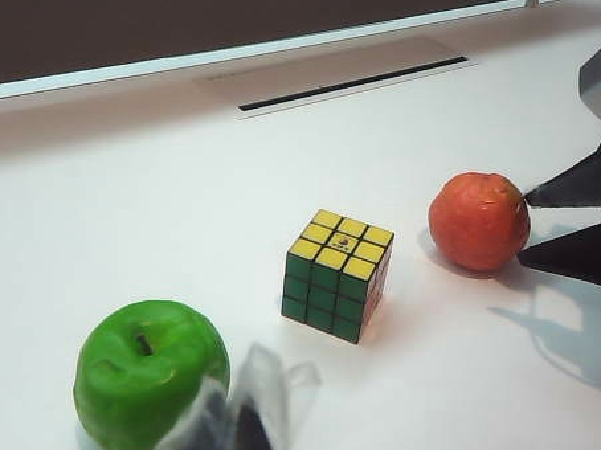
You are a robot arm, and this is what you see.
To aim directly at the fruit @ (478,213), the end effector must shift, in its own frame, down.
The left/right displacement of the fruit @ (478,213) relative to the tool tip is 14.7 centimeters to the right.
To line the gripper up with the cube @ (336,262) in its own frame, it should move 3.8 centimeters to the right and 15.4 centimeters down.
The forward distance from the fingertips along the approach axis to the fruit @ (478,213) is 31.3 centimeters.
